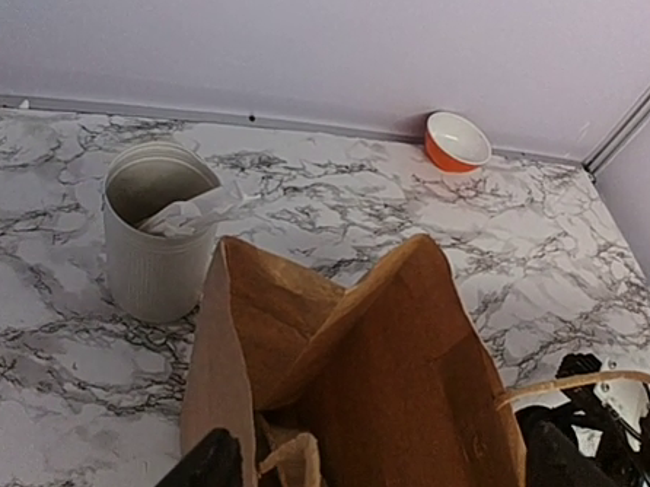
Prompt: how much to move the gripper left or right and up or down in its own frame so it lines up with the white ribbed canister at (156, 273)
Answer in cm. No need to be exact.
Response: Left by 19 cm, down by 14 cm.

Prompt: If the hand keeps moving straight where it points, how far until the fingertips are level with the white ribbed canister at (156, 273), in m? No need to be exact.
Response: Approximately 0.27 m.

